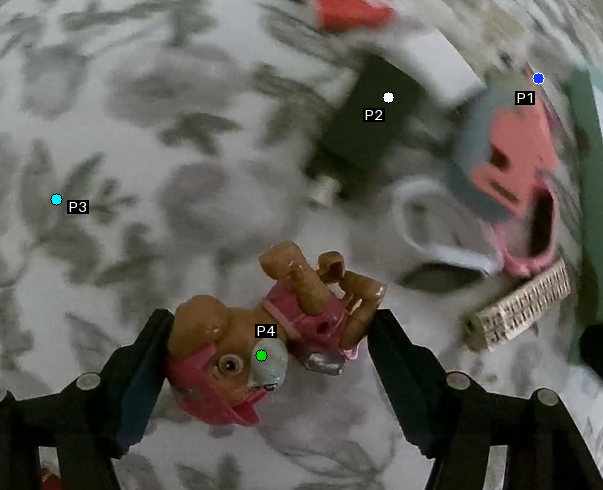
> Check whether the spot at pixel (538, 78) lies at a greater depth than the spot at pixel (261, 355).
yes
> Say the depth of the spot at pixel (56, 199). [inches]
5.7 in
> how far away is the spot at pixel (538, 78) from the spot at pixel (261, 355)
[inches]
11.1 in
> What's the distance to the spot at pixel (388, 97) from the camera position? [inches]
5.2 in
